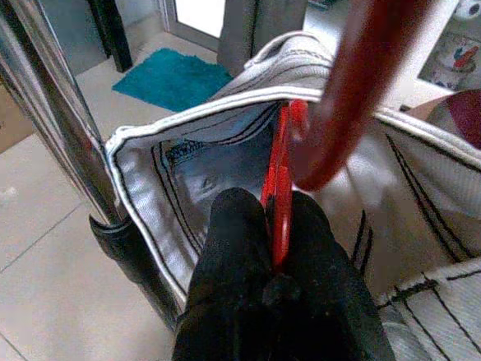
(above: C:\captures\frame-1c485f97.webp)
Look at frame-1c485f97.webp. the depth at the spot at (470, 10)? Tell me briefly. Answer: Approximately 23.0 in.
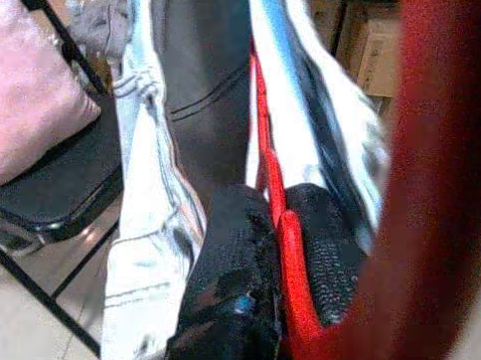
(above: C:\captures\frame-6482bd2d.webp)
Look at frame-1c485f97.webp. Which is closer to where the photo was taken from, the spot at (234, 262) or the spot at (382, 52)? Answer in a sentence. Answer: The nearer one is the spot at (234, 262).
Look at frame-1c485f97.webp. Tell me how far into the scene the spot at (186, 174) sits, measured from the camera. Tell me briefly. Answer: Close to 5.9 in.
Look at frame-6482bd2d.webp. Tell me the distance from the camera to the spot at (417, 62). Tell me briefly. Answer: Looks like 2.5 in.
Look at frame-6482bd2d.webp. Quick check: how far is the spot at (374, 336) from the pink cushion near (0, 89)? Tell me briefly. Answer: ~30.9 in
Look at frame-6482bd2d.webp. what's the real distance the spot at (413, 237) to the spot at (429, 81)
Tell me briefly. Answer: ~0.9 in
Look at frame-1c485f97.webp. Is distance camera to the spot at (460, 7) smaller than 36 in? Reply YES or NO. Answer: YES
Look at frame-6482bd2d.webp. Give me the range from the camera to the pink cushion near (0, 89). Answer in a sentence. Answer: The pink cushion near (0, 89) sits about 27.3 in away.
